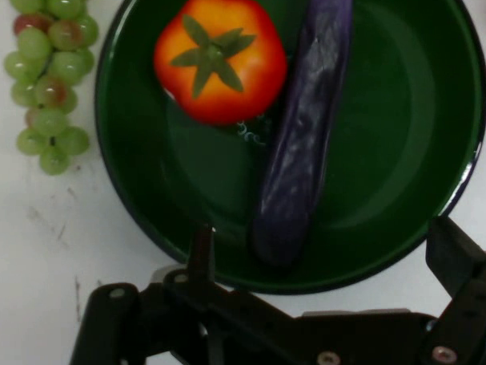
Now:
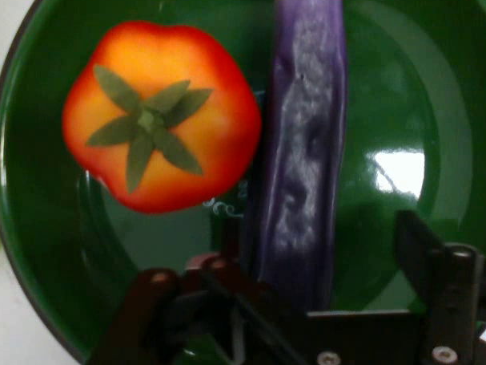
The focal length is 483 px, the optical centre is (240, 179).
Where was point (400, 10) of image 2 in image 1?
[396, 8]
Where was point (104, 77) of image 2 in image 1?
[187, 21]
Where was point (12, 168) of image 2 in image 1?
[112, 85]
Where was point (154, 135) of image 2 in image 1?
[214, 62]
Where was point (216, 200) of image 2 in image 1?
[247, 130]
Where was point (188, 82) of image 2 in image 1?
[241, 29]
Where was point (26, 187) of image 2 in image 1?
[118, 98]
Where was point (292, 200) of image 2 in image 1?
[301, 125]
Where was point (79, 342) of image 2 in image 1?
[139, 208]
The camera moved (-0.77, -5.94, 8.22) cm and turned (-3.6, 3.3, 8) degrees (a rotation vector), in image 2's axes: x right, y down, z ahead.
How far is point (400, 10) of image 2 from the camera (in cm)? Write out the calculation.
In image 1: (396, 8)
Lens distortion: small
Corrected for the turn = (396, 8) rotated by (3.6, -3.3, -8) degrees = (342, -42)
Parallax in x = 342 − 400 = -58 px
Pixels from centre = 342 − 240 = 102 px
Depth = (focal length × move right − pixels from centre × move ahead) / parallax = (483 × (-0.77) − 102 × 8.22) / (-58) = (-371.91 − 838.44) / (-58) = -1210.35 / (-58) = 20.9 cm
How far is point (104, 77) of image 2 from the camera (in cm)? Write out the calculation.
In image 1: (187, 21)
Lens distortion: small
Corrected for the turn = (187, 21) rotated by (3.6, -3.3, -8) degrees = (133, -4)
Parallax in y = -4 − 77 = -81 px
Pixels from centre = -4 − 179 = -183 px
Depth = (focal length × move down − pixels from centre × move ahead) / parallax = (483 × (-5.94) − (-183) × 8.22) / (-81) = (-2869.02 − (-1504.26)) / (-81) = -1364.76 / (-81) = 16.8 cm
